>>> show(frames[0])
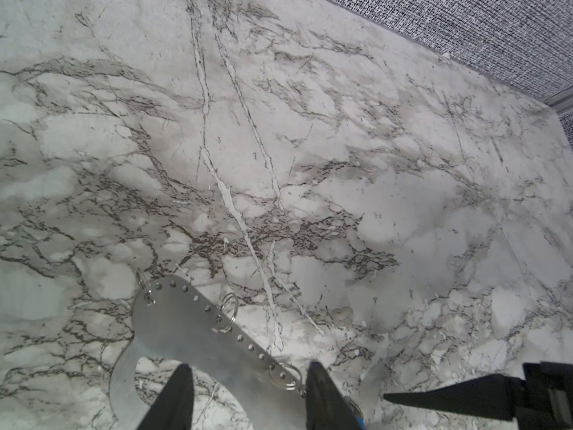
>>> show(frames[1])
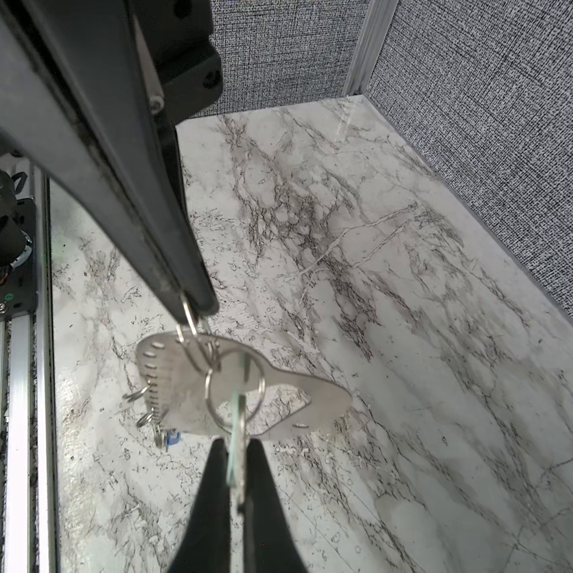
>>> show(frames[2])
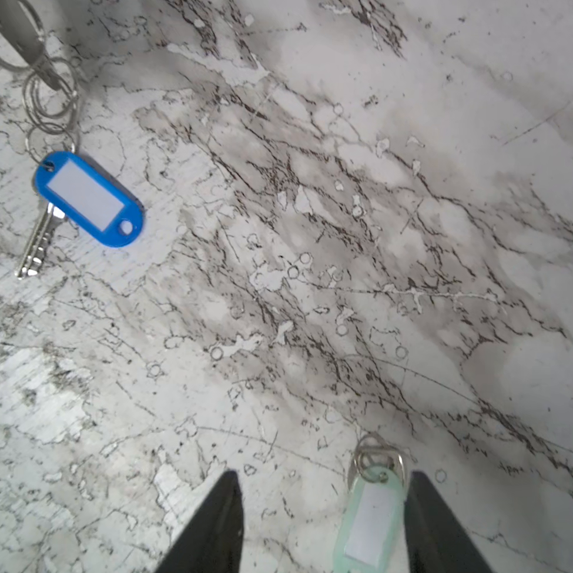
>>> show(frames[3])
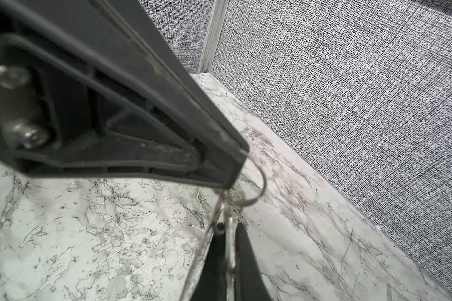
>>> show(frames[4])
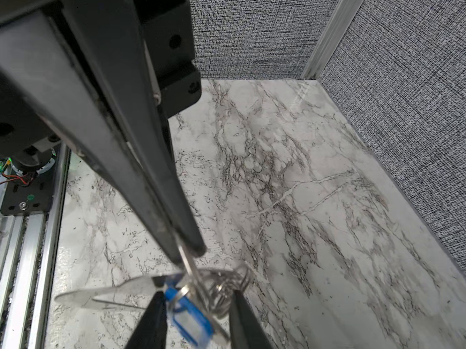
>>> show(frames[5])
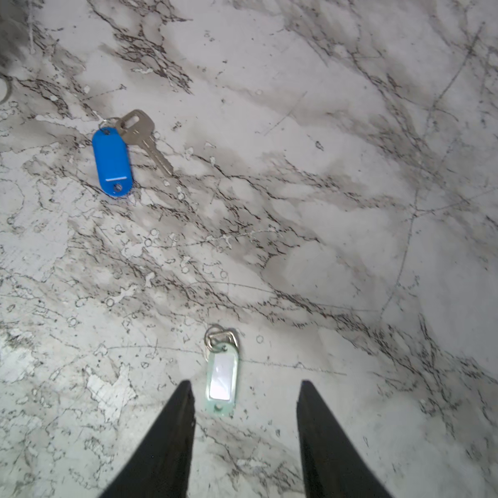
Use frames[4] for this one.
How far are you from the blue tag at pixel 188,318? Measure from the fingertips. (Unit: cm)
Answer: 1.7 centimetres
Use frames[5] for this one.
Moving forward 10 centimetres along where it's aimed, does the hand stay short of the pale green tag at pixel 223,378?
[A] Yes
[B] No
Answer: B
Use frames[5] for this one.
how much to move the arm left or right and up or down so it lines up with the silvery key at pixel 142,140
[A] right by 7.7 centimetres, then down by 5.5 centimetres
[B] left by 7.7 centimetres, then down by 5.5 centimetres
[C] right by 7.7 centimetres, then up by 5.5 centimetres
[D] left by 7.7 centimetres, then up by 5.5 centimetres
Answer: D
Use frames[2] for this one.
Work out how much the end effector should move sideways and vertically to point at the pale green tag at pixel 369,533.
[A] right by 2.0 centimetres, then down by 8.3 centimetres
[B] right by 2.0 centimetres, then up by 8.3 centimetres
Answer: A
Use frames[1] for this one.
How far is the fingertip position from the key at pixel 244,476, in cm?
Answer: 1.7 centimetres
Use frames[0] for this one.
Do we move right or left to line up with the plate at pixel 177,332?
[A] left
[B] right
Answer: A
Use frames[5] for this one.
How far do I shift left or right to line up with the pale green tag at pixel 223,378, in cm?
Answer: Left by 1.6 centimetres
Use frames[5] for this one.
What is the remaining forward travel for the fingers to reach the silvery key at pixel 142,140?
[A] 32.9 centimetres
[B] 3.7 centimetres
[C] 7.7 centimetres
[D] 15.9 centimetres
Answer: D
